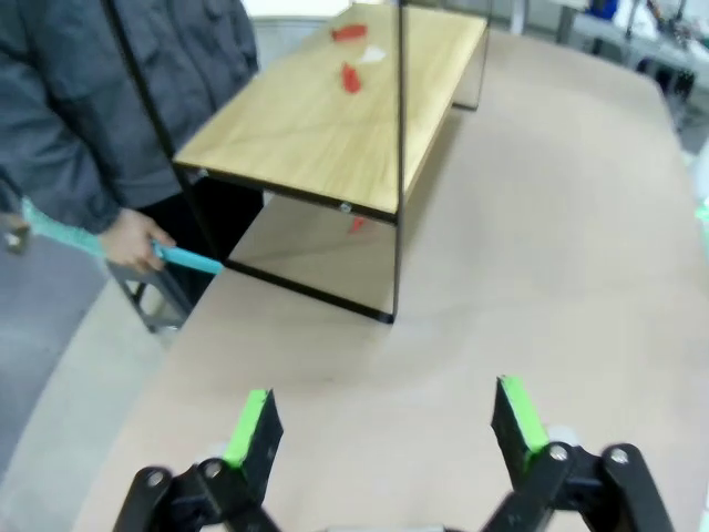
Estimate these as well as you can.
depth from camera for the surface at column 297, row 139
31.1cm
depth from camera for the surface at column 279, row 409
35.1cm
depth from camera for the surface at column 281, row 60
39.3cm
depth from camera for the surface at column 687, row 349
34.8cm
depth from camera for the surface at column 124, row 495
30.0cm
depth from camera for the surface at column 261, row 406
12.4cm
